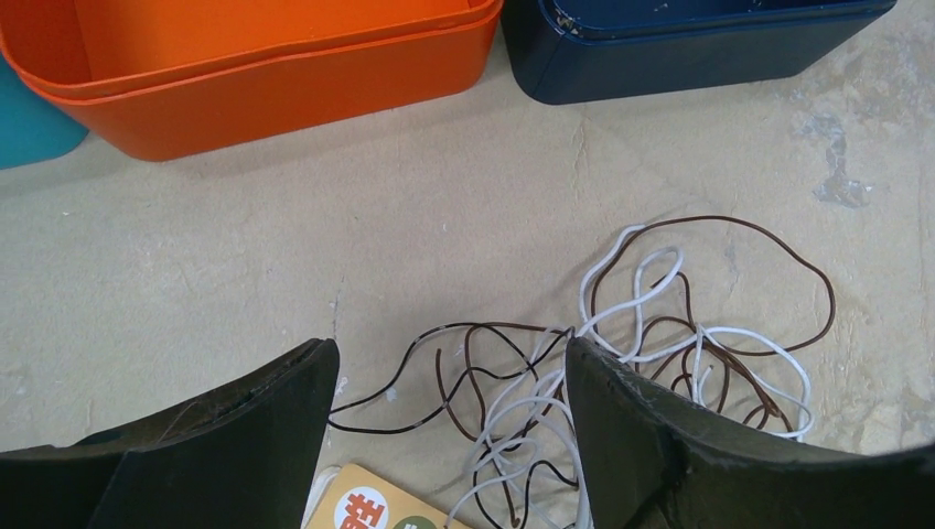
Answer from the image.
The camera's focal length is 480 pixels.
<question>What's the spacing between the jaw tips and the orange bin located at [186, 76]?
A: 84 millimeters
B: 137 millimeters</question>
<answer>B: 137 millimeters</answer>
<question>In the left-right direction, how far is the rectangular orange plastic tray located at [277, 94] from the fingers?
A: 74 millimeters right
B: 74 millimeters left</question>
<answer>B: 74 millimeters left</answer>
<question>What's the distance to the navy bin located at [595, 49] from the camera position?
A: 326 millimeters
B: 201 millimeters</question>
<answer>B: 201 millimeters</answer>
<question>Compute the lateral displacement of the blue tray located at [40, 132] from the center of the fingertips.
A: 172 millimeters right
B: 172 millimeters left</question>
<answer>B: 172 millimeters left</answer>
<question>Say whether the arm needs to shift left or right to align with the navy bin located at [595, 49].
A: right
B: left</question>
<answer>A: right</answer>
<question>Quick check: fingertips to the rectangular orange plastic tray located at [277, 94], along the approach axis, how far?
A: 224 millimeters
B: 49 millimeters
C: 481 millimeters
D: 104 millimeters</question>
<answer>D: 104 millimeters</answer>
<question>Measured only along the gripper's pointing direction, how far away from the fingertips is the blue tray located at [40, 132]?
A: 198 millimeters
B: 91 millimeters</question>
<answer>B: 91 millimeters</answer>
